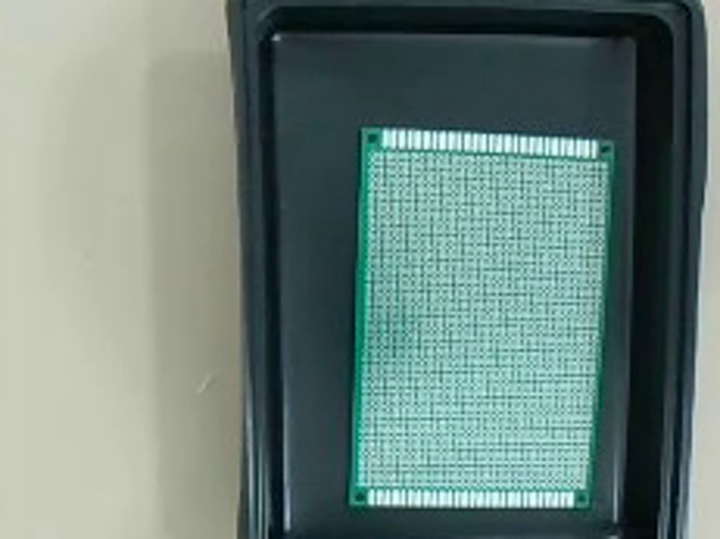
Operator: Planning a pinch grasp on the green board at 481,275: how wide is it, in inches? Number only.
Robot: 3.1
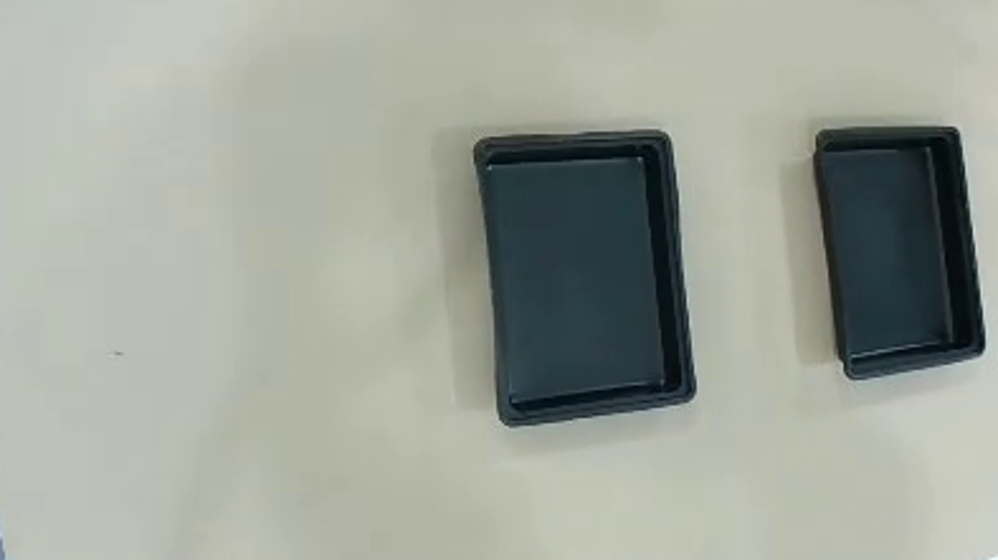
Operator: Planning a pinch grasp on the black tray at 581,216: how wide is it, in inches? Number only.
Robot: 5.1
